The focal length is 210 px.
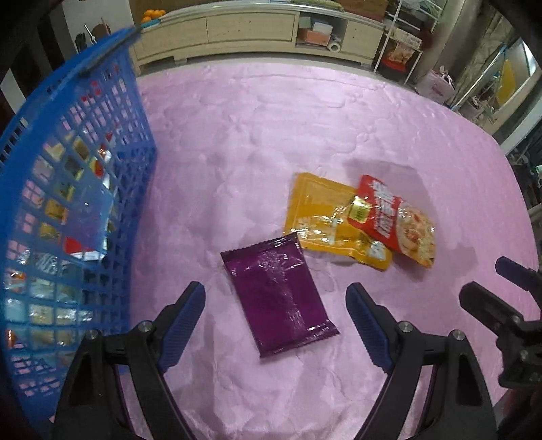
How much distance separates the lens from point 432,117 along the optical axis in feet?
0.792

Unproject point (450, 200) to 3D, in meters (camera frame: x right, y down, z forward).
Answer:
(0.214, -0.033, 0.184)

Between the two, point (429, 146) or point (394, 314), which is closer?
point (394, 314)

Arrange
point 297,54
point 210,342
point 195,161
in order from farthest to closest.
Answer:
point 297,54, point 195,161, point 210,342

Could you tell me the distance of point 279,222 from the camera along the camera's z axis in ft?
0.511

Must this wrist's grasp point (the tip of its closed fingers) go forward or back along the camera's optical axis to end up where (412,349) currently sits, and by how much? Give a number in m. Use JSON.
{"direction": "back", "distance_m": 0.076}

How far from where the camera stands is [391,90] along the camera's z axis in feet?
0.805

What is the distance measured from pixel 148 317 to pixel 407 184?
0.269 metres

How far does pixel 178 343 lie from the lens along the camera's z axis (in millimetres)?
73

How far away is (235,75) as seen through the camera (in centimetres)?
22.9

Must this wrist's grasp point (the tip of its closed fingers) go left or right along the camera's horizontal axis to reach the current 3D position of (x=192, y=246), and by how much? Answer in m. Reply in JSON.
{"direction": "left", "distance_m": 0.062}

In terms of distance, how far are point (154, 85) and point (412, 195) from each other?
1.234 feet

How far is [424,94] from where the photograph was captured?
1.008 meters

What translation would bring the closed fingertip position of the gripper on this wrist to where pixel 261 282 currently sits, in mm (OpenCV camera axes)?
(-8, 1, 4)

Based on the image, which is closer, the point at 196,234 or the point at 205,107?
the point at 196,234

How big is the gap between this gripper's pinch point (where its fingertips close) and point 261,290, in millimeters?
11

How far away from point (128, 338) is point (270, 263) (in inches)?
3.91

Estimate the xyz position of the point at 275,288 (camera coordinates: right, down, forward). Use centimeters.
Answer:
(0.1, 4.0, 13.3)

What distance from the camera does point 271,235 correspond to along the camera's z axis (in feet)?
0.498

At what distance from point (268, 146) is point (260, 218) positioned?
0.245ft

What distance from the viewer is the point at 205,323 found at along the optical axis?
0.429 ft

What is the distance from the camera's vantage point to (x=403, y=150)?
19.9cm

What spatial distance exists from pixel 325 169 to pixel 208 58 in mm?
1491

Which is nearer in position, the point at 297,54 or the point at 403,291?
the point at 403,291

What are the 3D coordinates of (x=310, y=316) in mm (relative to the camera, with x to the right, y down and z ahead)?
(24, 58, 127)

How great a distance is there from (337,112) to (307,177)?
0.374 feet

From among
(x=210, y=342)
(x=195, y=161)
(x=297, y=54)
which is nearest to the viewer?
(x=210, y=342)
